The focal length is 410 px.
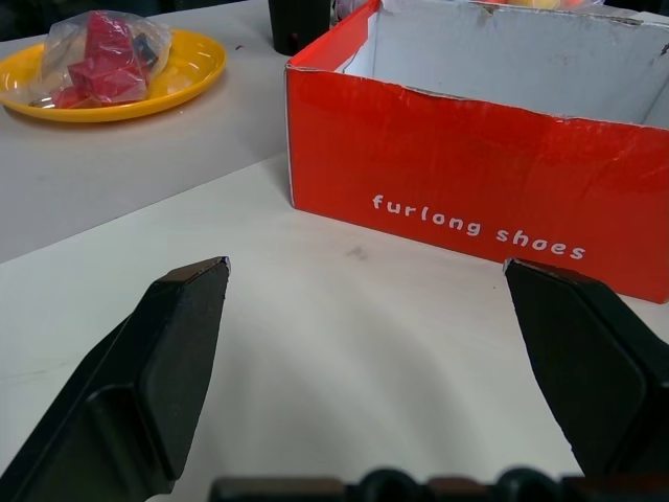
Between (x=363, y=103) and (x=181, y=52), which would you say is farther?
(x=181, y=52)

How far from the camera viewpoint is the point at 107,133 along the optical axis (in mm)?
304

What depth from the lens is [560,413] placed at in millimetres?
80

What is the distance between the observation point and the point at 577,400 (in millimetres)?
74

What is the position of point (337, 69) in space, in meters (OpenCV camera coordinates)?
(0.001, -0.105, 0.236)

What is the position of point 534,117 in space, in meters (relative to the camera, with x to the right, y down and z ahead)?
(0.079, -0.054, 0.162)

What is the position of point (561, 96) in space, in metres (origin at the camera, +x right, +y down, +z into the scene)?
(0.153, -0.106, 0.275)

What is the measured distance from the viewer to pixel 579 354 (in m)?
0.07

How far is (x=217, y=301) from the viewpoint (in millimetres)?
96

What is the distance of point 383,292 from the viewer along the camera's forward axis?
19.4cm

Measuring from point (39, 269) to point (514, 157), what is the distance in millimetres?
229

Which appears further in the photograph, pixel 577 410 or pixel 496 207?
pixel 496 207

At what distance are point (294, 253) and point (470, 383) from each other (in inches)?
4.09

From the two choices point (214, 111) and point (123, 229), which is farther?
point (214, 111)

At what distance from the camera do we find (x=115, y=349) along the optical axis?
64 millimetres

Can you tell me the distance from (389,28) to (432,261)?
18.2 cm

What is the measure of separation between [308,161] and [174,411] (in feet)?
0.54

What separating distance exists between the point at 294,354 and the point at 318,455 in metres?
0.04

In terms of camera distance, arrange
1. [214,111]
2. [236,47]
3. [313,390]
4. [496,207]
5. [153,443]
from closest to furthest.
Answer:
[153,443]
[313,390]
[496,207]
[214,111]
[236,47]

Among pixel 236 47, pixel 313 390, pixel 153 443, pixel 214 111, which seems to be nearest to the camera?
pixel 153 443

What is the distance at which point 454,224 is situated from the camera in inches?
8.08

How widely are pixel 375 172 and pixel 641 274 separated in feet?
0.43

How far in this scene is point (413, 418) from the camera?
148mm
